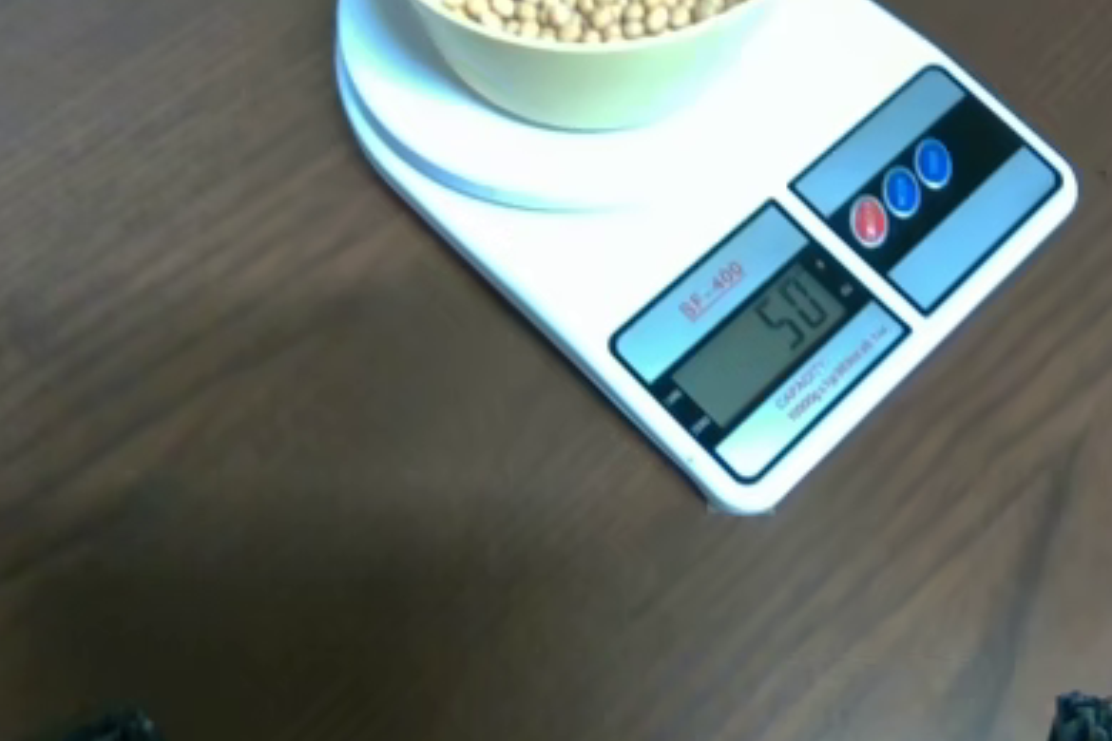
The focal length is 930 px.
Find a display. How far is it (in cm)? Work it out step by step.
Pixel: (791, 312)
Endpoints: (735, 317), (786, 371)
Span in pixels = √((786 − 735)² + (371 − 317)²) = 74 px
True span ≈ 2.0 cm
Distance = focal length × true span / span in pixels = 930 × 2.0 / 74 = 25.1 cm
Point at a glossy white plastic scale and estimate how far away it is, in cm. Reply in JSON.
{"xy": [583, 218], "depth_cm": 26.0}
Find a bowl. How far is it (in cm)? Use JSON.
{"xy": [563, 84], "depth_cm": 22.4}
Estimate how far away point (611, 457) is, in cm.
25.8
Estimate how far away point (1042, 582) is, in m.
0.24
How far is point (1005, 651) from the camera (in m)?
0.24
